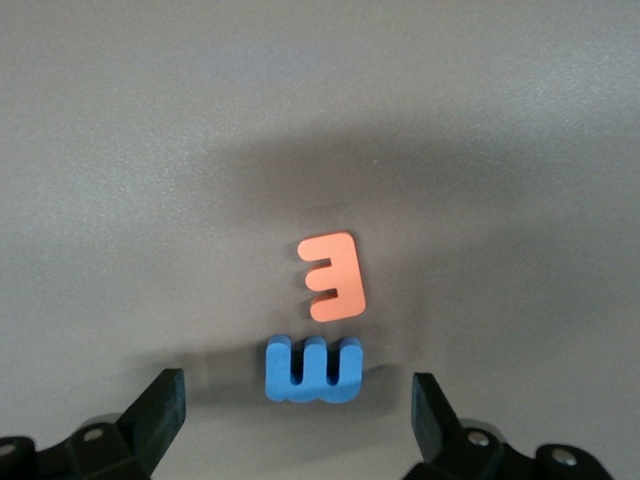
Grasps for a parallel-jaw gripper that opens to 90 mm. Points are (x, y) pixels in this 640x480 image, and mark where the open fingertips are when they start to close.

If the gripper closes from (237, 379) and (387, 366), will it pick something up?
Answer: Yes

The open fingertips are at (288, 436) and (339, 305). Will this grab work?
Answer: No

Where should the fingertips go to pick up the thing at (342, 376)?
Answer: [[236, 362], [387, 371]]

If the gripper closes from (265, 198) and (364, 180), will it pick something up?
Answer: No

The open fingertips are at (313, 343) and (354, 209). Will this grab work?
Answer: No

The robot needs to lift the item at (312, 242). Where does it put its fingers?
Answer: [[276, 283], [389, 265]]

